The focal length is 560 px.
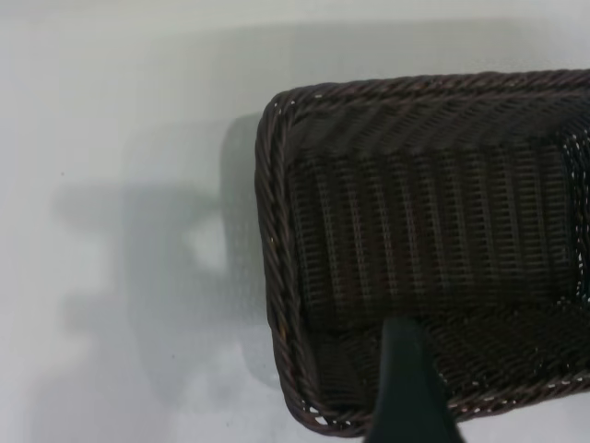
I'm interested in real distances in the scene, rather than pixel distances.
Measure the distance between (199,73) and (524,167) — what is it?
258 mm

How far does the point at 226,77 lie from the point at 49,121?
0.405 feet

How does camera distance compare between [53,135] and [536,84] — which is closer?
[536,84]

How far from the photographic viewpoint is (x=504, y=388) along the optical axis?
1.133 ft

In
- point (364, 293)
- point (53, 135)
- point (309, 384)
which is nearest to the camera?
point (309, 384)

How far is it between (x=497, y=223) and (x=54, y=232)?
1.057 feet

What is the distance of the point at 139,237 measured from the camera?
1.281 ft

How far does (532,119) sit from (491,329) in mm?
152

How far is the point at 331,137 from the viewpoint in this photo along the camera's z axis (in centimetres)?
37.7

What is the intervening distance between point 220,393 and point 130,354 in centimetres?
6.8

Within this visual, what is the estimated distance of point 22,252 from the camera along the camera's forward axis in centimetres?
37.2

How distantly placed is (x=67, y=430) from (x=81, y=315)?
2.97 inches

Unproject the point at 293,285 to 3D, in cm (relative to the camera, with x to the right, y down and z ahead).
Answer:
(-0.4, 3.3, 32.3)

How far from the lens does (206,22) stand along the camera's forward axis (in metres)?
0.407

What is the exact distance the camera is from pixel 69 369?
0.376 metres

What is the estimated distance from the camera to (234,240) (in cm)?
40.7

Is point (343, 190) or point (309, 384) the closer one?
point (309, 384)

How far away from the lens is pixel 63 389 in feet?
1.230

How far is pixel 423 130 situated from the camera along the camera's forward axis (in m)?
0.388

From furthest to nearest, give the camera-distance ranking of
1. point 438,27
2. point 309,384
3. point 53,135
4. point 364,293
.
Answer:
point 438,27 → point 364,293 → point 53,135 → point 309,384

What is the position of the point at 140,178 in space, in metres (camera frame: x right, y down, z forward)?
(-0.111, -0.034, 0.392)

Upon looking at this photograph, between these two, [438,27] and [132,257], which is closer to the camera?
[132,257]

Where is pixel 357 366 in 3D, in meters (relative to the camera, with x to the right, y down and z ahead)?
(0.036, 0.090, 0.368)
